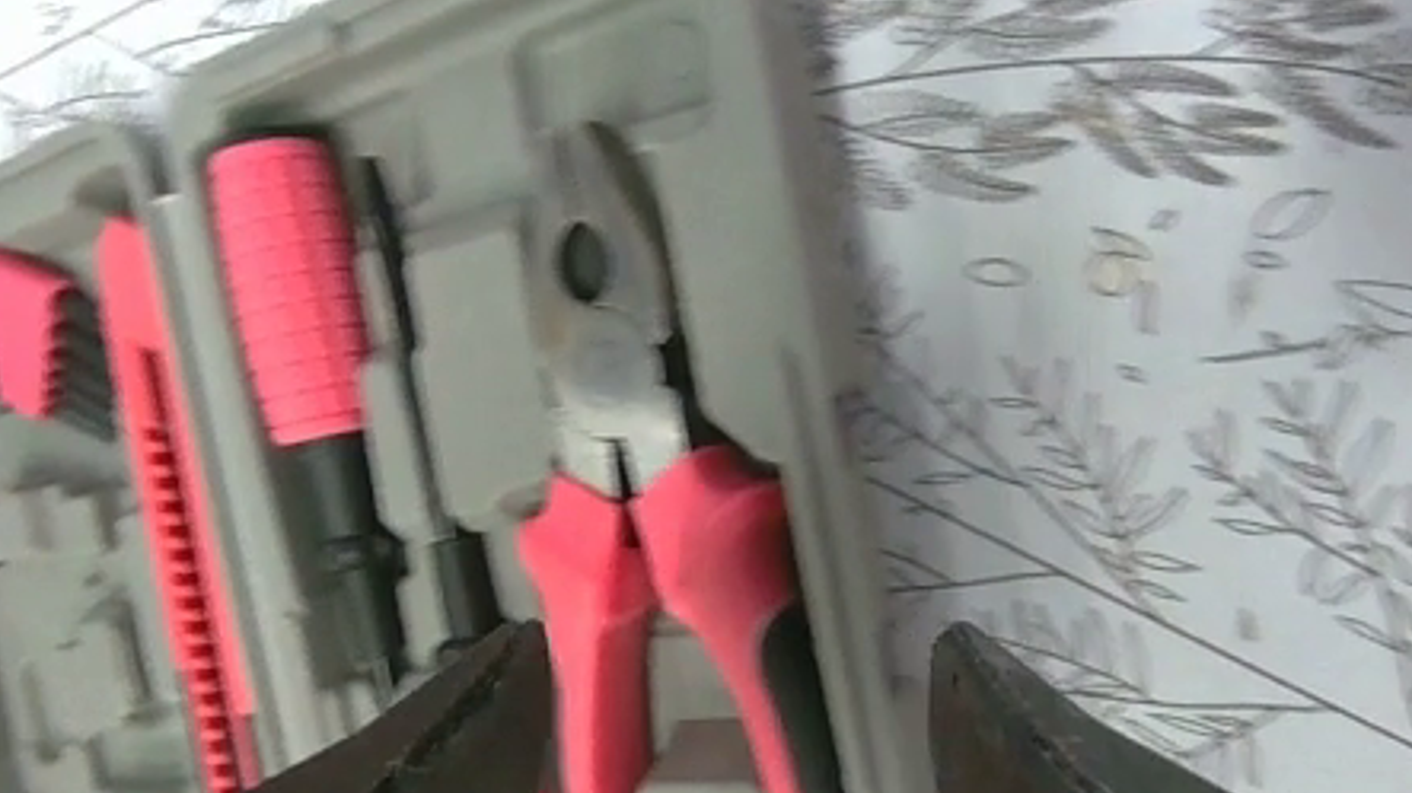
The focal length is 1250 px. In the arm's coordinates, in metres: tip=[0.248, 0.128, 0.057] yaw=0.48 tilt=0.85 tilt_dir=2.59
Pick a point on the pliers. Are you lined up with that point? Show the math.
Pliers: at (655, 517)
Going straight down, the gripper lands at: (855, 594)
Gap right in the image ≈ -0.031 m
Gap up in the image ≈ 0.009 m
Image right, in the arm's axes = (cos(yaw), sin(yaw)) = (cos(0.48), sin(0.48)) = (0.887, 0.462)
Image up, in the arm's axes = (-sin(yaw), cos(yaw)) = (-0.462, 0.887)
Move = gap right * image right + gap up * image up = -0.031 * (0.887, 0.462) + 0.009 * (-0.462, 0.887) = (-0.032, -0.006) m
Goal = tip + move = (0.248, 0.128) + (-0.032, -0.006) = (0.216, 0.122) m
Distance to move = sqrt((-0.032)^2 + (-0.006)^2) = 0.033 m
Lined up (within 0.02 m)? 0.033 >= 0.02, so no
